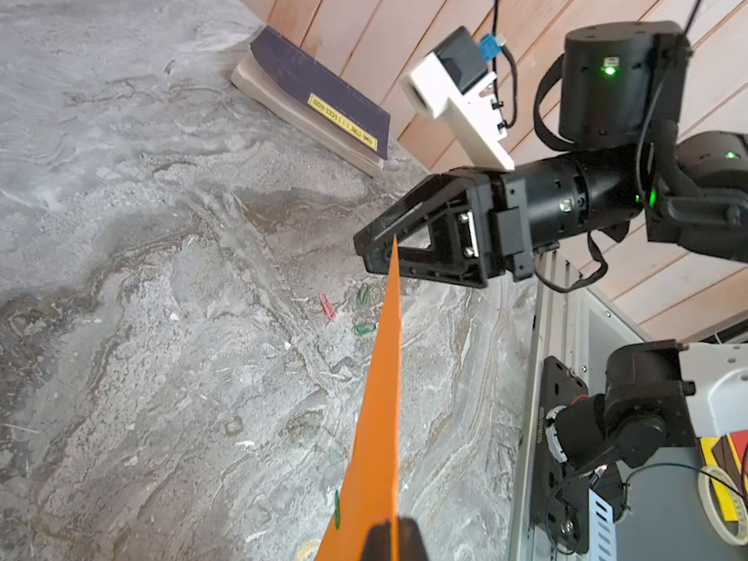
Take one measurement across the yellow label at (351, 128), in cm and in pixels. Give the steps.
Real span: about 9.0 cm
Opposite edges: (309, 98), (377, 146)
Span in pixels = sqrt((377 - 309)^2 + (146 - 98)^2) = 83 px
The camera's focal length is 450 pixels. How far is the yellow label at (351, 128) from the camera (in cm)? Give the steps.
Distance = focal length * real span / span in pixels = 450 * 9.0 / 83 = 48.8 cm
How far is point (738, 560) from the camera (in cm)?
57.1
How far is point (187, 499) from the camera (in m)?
0.270
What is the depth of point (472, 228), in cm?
27.2
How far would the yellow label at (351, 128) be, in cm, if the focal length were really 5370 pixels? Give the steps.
Distance = focal length * real span / span in pixels = 5370 * 9.0 / 83 = 582.3 cm
